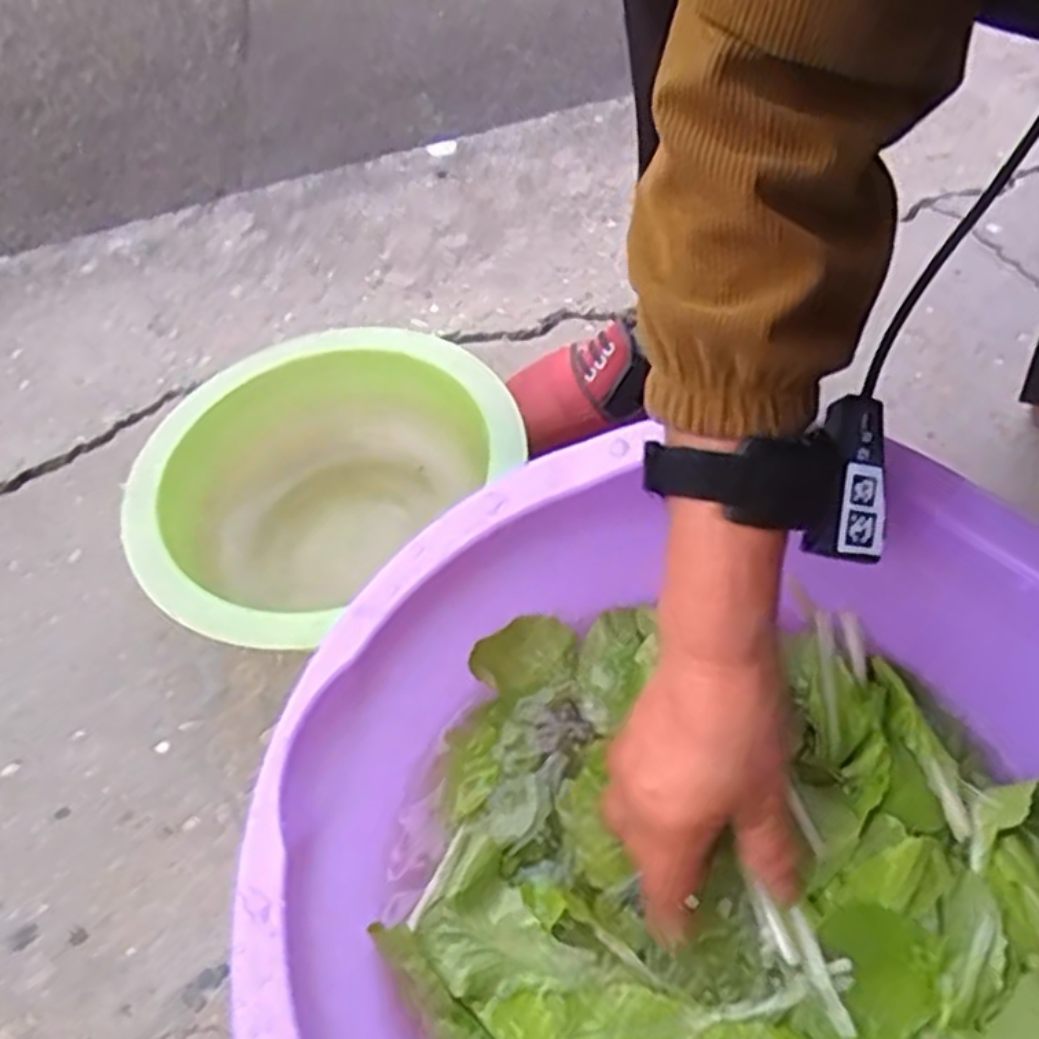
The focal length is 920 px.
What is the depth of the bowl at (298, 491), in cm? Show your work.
Opposite edges: (158, 608), (456, 343)
Actual size ≈ 29.1 cm
Size in the image = √((456 - 158)² + (608 - 343)²) = 399 px
Depth = focal length · actual size / size in the image = 920 · 29.1 / 399 = 67.1 cm
